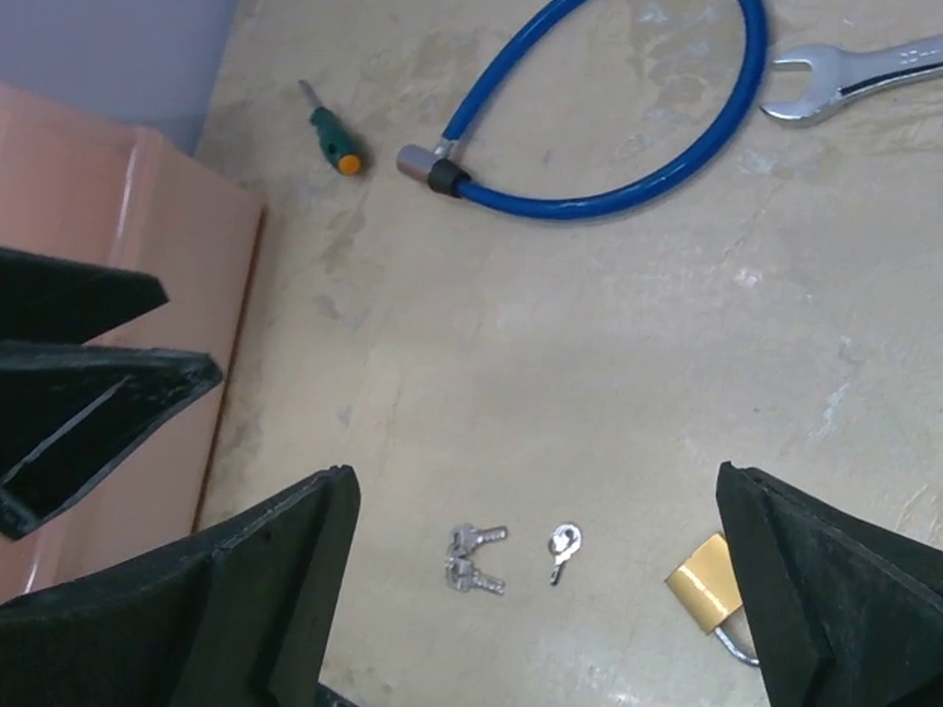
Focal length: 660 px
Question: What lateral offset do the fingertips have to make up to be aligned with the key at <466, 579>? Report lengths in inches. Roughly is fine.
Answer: left by 2

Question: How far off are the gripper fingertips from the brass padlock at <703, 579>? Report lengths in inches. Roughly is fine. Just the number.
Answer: 8

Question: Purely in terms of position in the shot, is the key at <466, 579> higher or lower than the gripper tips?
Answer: lower

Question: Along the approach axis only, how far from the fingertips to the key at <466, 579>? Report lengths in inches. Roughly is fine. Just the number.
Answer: 3

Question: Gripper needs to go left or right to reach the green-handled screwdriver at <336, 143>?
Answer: left

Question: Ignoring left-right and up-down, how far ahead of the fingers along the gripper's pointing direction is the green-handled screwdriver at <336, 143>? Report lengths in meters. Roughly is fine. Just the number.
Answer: 0.39

